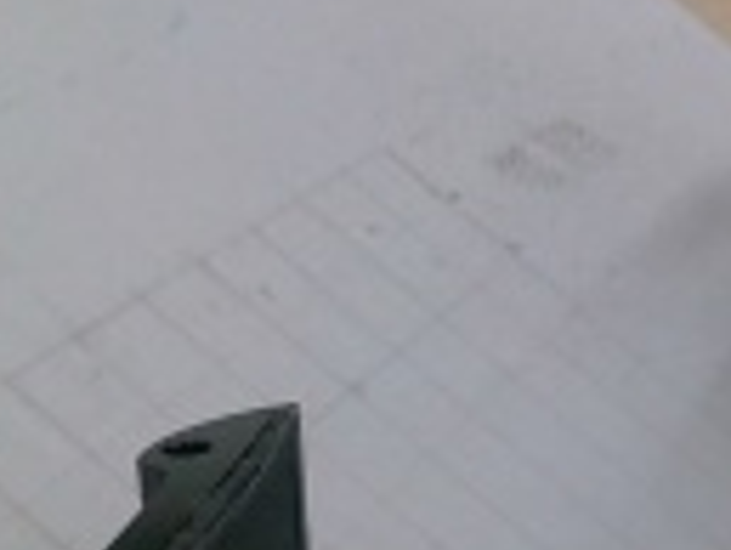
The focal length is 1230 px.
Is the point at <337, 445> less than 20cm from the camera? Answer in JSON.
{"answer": false}
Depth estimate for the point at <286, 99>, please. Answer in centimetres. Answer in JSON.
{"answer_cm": 36.6}
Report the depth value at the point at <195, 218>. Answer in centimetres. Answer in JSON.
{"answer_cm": 31.8}
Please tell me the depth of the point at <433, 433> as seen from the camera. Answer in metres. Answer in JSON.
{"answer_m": 0.298}
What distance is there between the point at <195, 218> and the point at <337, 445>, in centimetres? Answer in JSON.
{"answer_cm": 7.1}
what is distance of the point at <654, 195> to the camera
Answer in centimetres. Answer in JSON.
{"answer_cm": 40.4}
